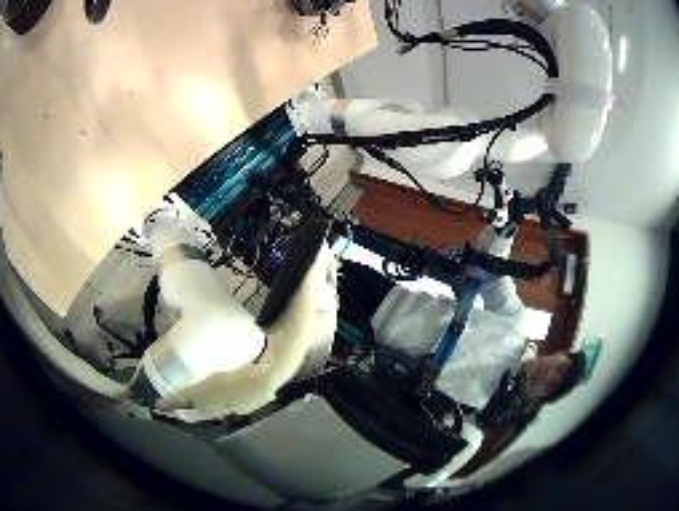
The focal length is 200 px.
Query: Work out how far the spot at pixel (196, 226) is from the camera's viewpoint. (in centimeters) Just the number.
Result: 40.0
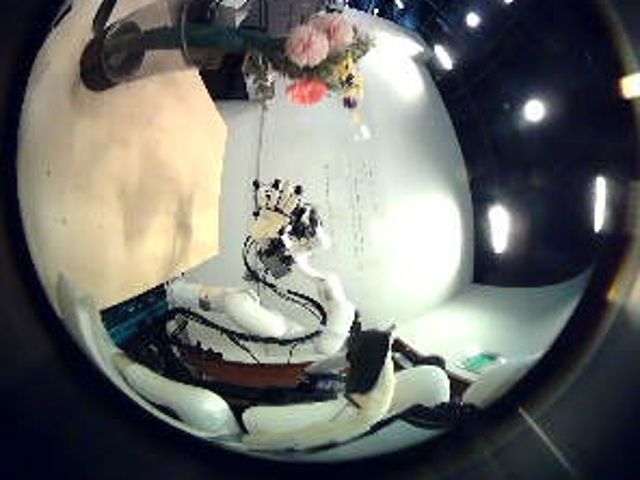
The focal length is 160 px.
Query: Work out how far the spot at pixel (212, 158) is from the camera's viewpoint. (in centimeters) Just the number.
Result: 65.6
